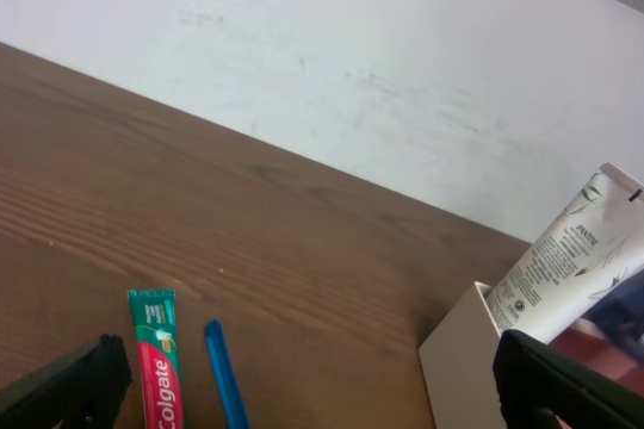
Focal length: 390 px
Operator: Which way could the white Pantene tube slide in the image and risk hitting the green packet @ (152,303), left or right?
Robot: left
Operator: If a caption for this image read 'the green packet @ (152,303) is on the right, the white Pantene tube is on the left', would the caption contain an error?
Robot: yes
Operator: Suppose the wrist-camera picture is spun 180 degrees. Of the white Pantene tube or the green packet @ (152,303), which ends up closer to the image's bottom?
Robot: the white Pantene tube
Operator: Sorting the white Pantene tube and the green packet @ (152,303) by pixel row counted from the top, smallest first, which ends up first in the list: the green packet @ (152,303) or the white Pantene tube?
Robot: the white Pantene tube
